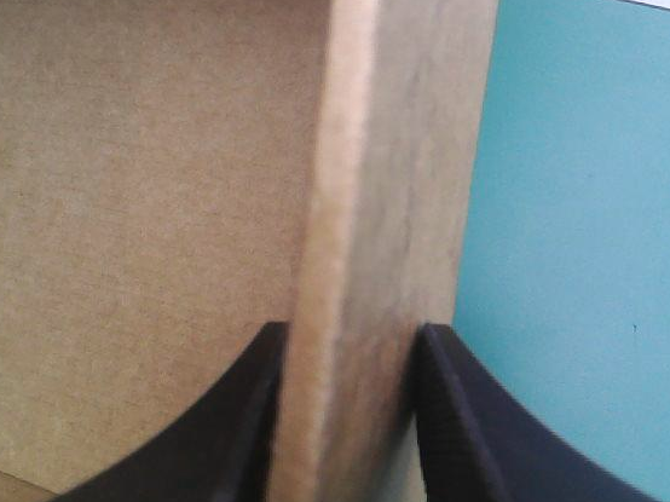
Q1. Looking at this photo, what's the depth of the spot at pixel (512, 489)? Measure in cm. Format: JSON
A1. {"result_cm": 6.9}

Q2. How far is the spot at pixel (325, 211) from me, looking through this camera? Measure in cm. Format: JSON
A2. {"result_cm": 7.0}

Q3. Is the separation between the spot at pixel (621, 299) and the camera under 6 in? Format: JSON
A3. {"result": false}

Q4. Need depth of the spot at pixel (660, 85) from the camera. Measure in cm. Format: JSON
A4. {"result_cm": 36.6}

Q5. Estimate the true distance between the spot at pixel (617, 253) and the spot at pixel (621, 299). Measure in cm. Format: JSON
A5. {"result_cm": 2.7}

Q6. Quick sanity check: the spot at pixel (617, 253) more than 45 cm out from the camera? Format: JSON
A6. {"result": false}

